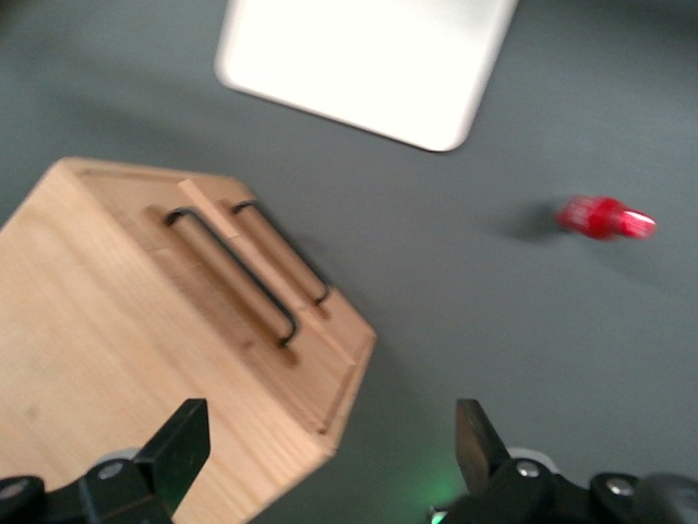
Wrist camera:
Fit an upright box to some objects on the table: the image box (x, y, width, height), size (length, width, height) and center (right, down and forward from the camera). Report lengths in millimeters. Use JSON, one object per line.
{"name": "red bottle", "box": [556, 195, 101, 45], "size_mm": [48, 45, 182], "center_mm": [297, -55, 508]}

